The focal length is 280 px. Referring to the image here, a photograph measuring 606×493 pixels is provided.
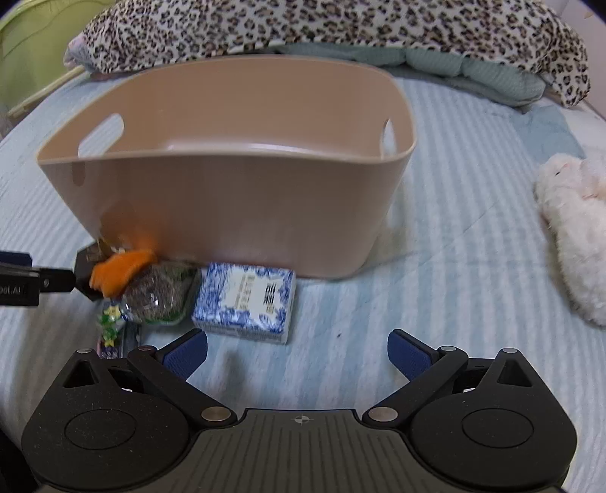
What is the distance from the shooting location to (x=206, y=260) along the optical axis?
0.205 metres

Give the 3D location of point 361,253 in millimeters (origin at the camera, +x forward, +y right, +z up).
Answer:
(192, 42, 9)

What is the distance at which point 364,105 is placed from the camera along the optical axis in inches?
9.90

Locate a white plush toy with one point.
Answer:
(575, 227)

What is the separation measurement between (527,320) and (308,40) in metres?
0.639

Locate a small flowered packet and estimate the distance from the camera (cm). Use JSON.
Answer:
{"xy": [110, 325], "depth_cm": 15.5}

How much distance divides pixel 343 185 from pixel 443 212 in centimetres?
17.5

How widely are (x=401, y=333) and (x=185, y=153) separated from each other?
0.134 metres

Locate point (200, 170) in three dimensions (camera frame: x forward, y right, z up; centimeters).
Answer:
(13.0, -5.0, 4.8)

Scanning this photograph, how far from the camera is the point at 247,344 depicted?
7.30 inches

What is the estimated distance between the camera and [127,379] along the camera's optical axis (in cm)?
7.6

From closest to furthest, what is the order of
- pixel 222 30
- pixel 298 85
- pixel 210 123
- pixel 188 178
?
pixel 188 178 → pixel 298 85 → pixel 210 123 → pixel 222 30

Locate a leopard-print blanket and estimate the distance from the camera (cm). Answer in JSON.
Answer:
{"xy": [341, 27], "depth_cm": 43.2}

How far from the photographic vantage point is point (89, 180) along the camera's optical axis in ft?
0.466

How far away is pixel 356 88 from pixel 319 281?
20.0cm

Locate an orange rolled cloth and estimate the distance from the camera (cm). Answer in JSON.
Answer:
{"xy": [121, 271], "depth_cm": 17.1}

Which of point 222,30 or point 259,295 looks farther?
point 222,30

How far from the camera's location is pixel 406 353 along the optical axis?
115mm

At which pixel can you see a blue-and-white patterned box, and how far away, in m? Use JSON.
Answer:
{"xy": [246, 299], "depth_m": 0.182}

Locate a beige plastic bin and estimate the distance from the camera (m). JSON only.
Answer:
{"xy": [227, 212], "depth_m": 0.156}

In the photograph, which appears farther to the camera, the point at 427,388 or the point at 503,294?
the point at 503,294

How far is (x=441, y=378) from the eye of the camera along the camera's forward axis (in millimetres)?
70

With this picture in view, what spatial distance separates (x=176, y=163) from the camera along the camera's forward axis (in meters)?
0.126
